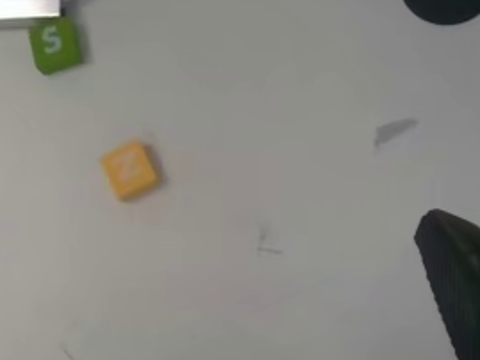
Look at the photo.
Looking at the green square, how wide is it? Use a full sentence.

Width-wise, the green square comes in at 3.1 cm.

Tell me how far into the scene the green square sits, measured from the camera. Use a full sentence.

The green square is at a depth of 38.4 cm.

